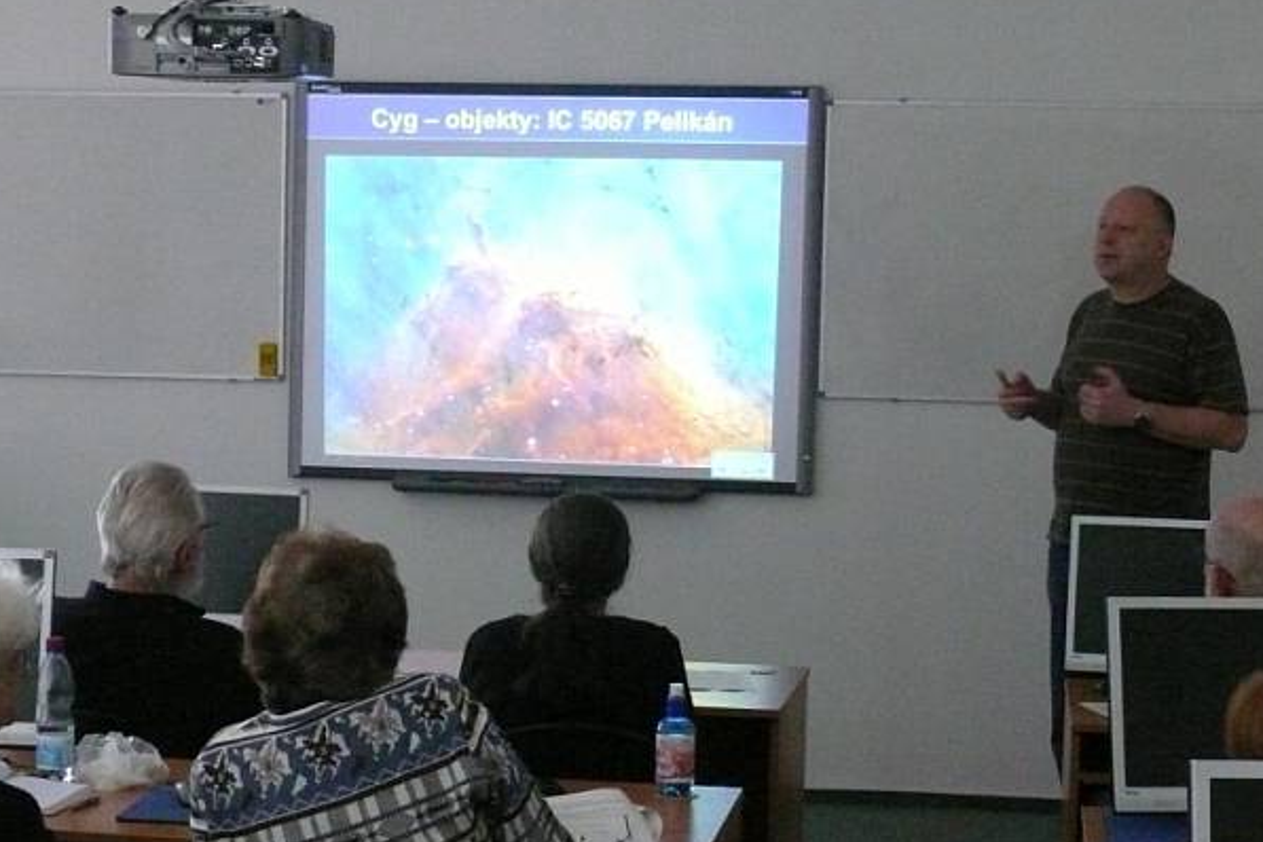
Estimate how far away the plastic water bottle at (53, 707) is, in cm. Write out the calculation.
Edges: (56, 634), (54, 779)
Physical span: about 26.3 cm
Span in the image = sqrt((56 - 54)^2 + (779 - 634)^2) = 145 px
Focal length: about 2350 px
Depth = focal length * physical span / span in the image = 2350 * 26.3 / 145 = 426.2 cm
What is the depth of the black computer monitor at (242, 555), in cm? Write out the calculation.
Edges: (236, 488), (236, 615)
Physical span: about 29.5 cm
Span in the image = 615 - 488 = 127 px
Depth = focal length * physical span / span in the image = 2350 * 29.5 / 127 = 545.9 cm
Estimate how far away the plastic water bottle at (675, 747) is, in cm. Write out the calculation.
Edges: (675, 683), (675, 796)
Physical span: about 19.9 cm
Span in the image = 796 - 683 = 113 px
Depth = focal length * physical span / span in the image = 2350 * 19.9 / 113 = 413.8 cm
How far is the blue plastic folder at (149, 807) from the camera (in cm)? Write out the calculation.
Edges: (118, 813), (189, 815)
Physical span: about 11.8 cm
Span in the image = sqrt((189 - 118)^2 + (815 - 813)^2) = 71 px
Depth = focal length * physical span / span in the image = 2350 * 11.8 / 71 = 390.6 cm
